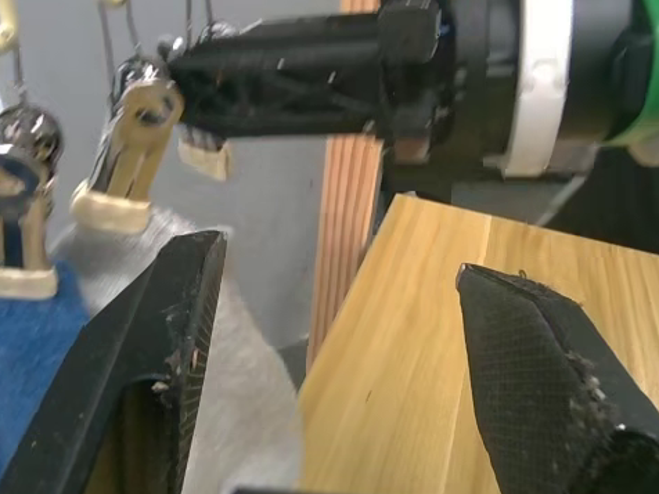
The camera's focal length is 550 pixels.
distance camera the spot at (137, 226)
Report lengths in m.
0.14 metres.
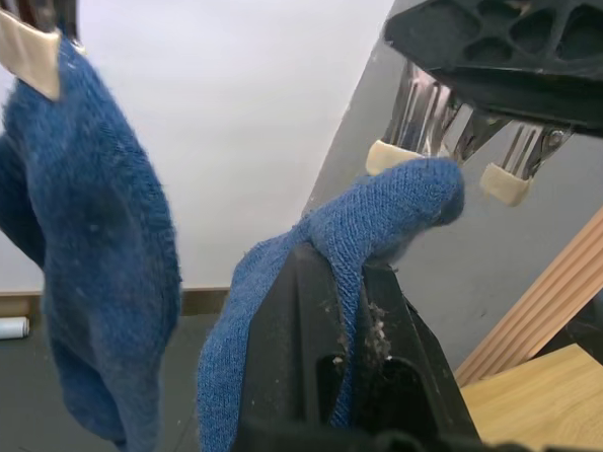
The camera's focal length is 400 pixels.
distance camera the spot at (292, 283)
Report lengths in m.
0.08 metres.
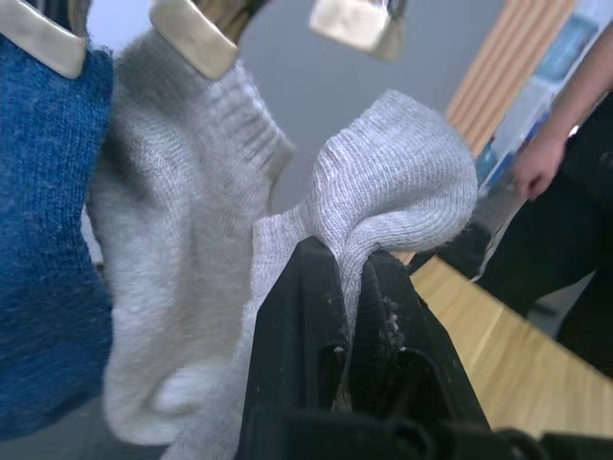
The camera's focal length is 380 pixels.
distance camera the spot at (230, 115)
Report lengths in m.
0.12 metres.
